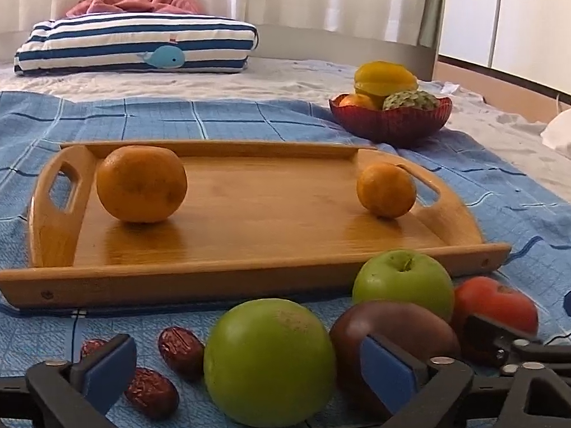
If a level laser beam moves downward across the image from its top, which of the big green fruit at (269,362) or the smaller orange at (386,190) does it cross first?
The smaller orange.
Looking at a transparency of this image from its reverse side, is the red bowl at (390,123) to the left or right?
Left.
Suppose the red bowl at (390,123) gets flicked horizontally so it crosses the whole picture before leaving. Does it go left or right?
Left.
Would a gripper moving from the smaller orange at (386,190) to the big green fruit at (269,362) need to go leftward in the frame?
Yes.
